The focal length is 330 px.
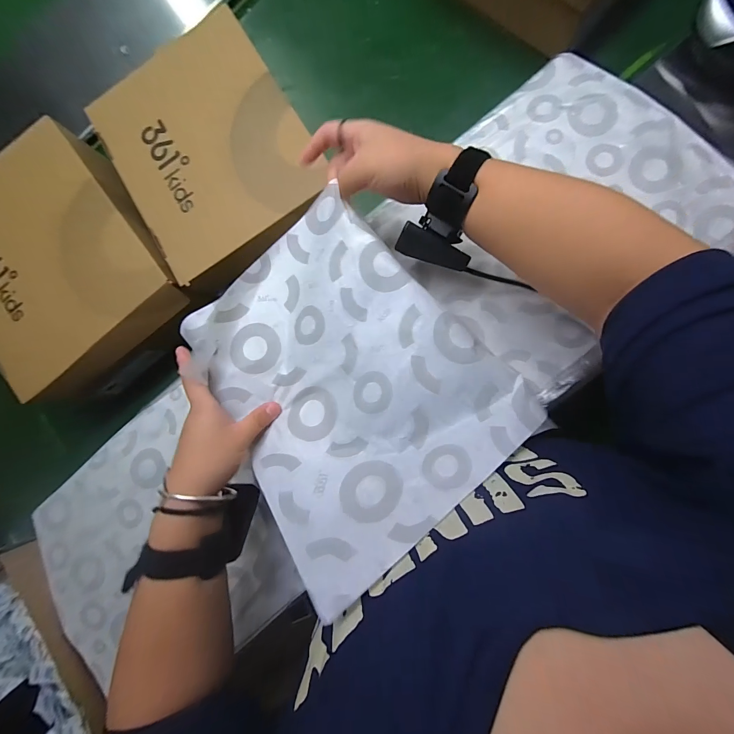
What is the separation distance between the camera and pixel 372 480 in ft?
0.85

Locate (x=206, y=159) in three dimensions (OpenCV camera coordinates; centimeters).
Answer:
(-20.1, -25.9, 41.7)

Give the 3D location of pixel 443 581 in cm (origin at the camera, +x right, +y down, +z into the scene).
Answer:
(4.3, 12.1, 18.7)

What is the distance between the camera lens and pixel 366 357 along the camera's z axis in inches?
11.30

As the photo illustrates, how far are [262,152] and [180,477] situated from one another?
384mm

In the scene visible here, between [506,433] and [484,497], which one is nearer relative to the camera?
[484,497]

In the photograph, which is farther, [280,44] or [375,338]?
[280,44]

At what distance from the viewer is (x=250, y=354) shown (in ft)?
1.03

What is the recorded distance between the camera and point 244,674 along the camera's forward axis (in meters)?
0.29

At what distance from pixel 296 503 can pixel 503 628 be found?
0.15 m

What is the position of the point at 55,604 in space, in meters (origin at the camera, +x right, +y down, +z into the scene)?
(-0.354, 0.269, 0.378)

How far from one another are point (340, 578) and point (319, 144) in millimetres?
349

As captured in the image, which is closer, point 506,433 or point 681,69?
point 506,433

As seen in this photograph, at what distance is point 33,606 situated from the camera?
0.37m

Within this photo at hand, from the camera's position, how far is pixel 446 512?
0.740ft

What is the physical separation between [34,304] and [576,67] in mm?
706

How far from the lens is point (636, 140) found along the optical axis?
34.7 centimetres

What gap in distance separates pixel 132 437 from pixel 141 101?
0.41 meters

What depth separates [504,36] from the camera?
1.572ft

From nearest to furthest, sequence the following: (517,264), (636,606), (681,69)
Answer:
(636,606), (517,264), (681,69)

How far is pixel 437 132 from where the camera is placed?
52.2cm

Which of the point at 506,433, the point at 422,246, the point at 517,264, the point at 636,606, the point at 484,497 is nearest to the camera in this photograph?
the point at 636,606

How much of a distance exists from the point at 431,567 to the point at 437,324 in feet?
0.56
